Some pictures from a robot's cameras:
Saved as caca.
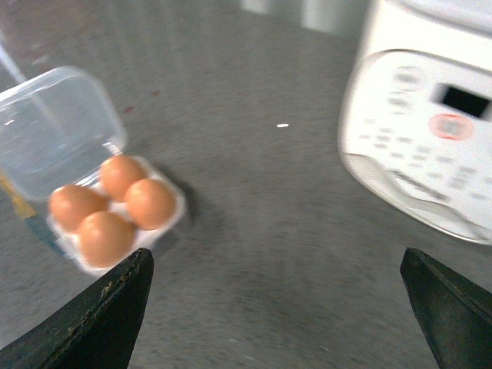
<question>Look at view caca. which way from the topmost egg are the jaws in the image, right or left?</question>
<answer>right</answer>
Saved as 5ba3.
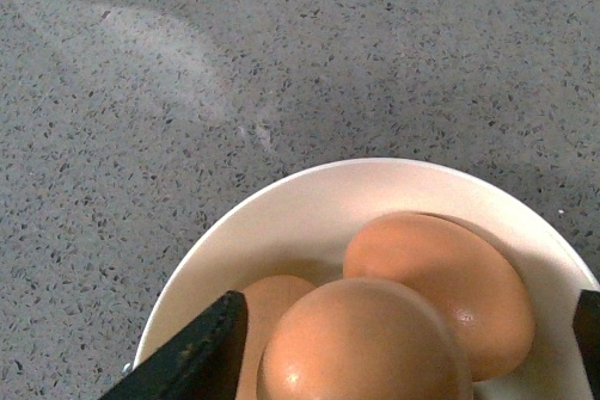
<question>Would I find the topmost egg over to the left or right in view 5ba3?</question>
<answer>right</answer>
